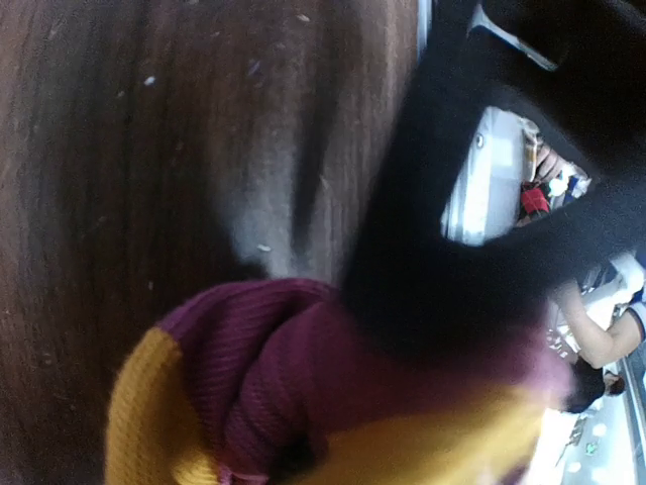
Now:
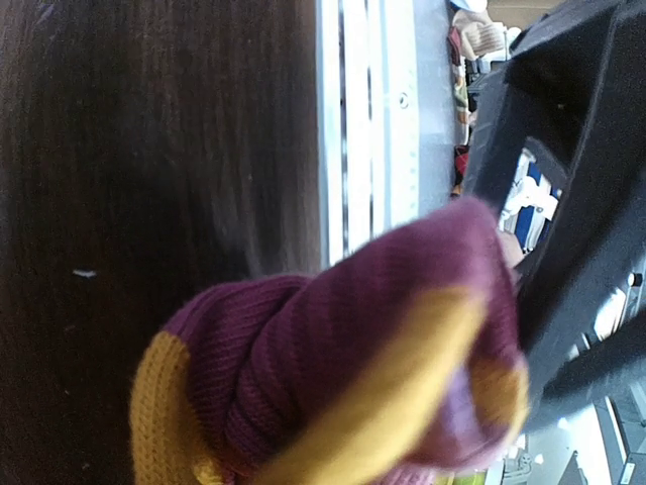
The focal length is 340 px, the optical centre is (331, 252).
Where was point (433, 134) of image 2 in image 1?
[503, 170]
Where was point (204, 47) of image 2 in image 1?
[342, 97]
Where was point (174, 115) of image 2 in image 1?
[321, 147]
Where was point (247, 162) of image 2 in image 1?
[364, 186]
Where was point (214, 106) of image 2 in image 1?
[346, 143]
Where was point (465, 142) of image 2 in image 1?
[531, 180]
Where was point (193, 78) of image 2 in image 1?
[334, 120]
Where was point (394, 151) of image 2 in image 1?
[468, 185]
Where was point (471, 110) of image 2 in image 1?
[539, 146]
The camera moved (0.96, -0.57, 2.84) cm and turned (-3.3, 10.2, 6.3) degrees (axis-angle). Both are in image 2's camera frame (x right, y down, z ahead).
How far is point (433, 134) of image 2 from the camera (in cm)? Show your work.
Same point in image 1: (503, 170)
Lens distortion: too large to triangulate
Depth by eye: about 27.4 cm
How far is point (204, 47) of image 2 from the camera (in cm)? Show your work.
Same point in image 1: (342, 97)
Lens distortion: too large to triangulate
Depth by eye: about 6.3 cm
